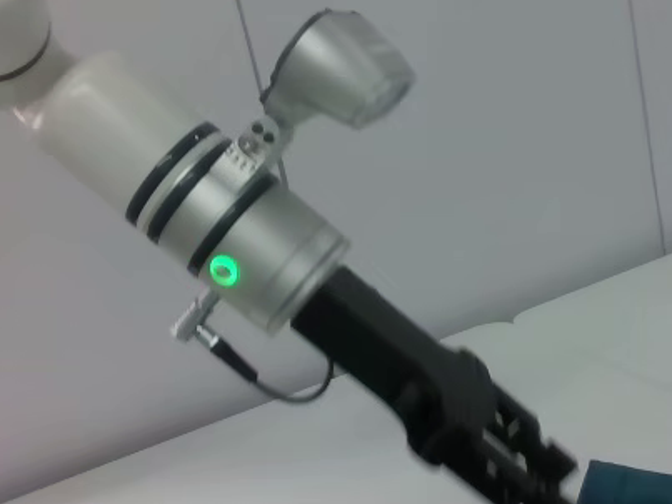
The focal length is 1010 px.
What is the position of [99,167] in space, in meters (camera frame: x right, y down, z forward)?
(-0.107, -0.038, 0.471)

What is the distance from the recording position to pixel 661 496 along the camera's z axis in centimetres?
55.9

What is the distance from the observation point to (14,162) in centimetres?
78.5

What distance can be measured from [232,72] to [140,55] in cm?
7.1

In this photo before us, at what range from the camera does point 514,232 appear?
93.1 cm

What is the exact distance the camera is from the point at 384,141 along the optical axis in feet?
2.852

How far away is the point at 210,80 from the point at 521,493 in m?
0.453

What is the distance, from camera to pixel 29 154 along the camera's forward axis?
78.8 cm

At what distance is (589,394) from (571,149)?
26.8 cm

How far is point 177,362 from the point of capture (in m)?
0.863

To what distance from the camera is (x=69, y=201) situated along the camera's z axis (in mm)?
804

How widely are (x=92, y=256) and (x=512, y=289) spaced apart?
1.255ft

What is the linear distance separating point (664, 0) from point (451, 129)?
238 mm

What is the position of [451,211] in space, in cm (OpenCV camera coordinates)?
(10.4, -3.7, 90.5)

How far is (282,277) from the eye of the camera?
1.517ft

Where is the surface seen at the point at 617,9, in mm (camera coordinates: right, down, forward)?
(255, -220, 906)

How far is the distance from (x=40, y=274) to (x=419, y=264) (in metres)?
0.319

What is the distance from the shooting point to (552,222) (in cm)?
94.1
